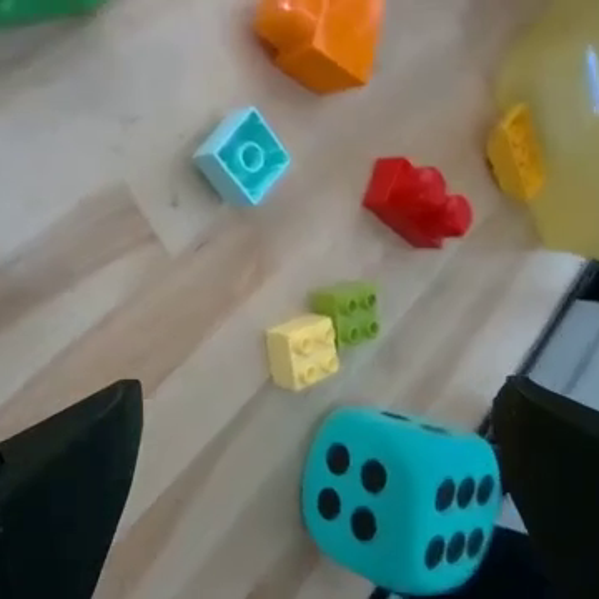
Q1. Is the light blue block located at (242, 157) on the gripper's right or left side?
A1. Left

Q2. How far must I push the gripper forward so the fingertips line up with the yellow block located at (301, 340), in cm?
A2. 15.7 cm

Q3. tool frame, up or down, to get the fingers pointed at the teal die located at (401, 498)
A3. Down

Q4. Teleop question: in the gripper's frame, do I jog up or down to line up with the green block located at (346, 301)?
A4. Down

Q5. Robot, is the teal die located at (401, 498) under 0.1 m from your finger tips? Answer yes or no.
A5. No

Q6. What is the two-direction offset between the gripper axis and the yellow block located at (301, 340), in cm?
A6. Right: 0.7 cm, down: 5.6 cm

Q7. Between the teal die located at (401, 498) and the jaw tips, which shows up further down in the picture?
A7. The teal die located at (401, 498)

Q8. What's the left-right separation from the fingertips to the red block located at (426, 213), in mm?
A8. Right: 82 mm

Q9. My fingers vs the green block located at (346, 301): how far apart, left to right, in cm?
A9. Right: 3.2 cm

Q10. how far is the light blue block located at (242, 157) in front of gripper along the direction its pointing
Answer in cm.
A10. 15.3 cm

